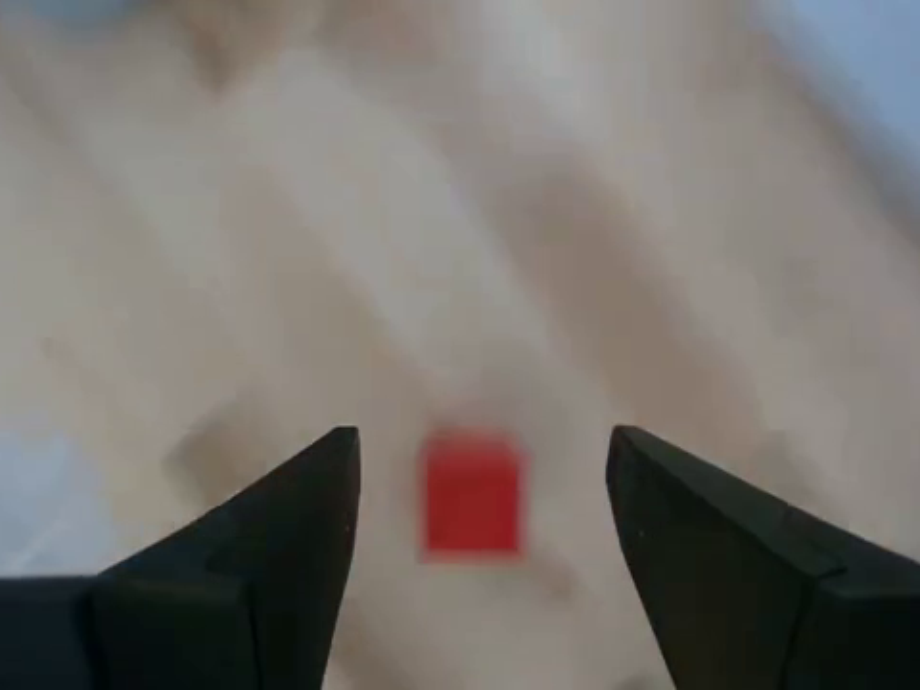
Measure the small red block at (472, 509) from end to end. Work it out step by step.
Physical span ~ 4.1 cm
Opposite edges: (472, 428), (472, 558)
Span in the image = 558 - 428 = 130 px
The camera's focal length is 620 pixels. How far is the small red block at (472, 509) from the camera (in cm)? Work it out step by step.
Distance = focal length * physical span / span in the image = 620 * 4.1 / 130 = 19.6 cm
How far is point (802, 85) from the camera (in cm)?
18.7
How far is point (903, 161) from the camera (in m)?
0.189
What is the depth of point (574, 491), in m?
0.203
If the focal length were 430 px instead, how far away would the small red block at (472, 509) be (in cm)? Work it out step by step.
Distance = focal length * physical span / span in the image = 430 * 4.1 / 130 = 13.6 cm
